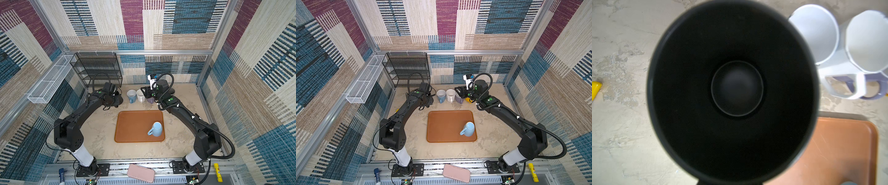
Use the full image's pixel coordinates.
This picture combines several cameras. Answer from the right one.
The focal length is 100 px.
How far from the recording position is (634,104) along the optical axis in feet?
0.741

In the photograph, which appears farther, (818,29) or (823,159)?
(823,159)

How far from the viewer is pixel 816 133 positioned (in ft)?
0.826

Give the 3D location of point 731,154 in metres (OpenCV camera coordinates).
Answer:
(-0.002, 0.044, 0.075)

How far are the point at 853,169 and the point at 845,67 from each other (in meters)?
0.269

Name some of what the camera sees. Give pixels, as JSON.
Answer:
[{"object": "black mug", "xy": [737, 88]}]

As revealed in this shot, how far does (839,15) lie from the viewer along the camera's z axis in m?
0.268

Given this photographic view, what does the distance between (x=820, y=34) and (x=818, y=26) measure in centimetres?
1.3

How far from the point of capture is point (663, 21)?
0.768 ft

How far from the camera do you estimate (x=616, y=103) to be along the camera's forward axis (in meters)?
0.223

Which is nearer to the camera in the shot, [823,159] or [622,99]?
[622,99]

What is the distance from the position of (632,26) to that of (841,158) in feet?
1.871

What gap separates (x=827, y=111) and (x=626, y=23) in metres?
0.510

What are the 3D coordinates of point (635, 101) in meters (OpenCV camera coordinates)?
(-0.215, 0.025, 0.226)

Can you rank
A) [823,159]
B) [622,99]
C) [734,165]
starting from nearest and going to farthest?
[734,165], [622,99], [823,159]

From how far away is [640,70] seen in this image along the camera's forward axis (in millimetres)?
228

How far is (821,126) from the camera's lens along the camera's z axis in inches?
9.98

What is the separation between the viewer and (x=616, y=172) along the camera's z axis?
220mm
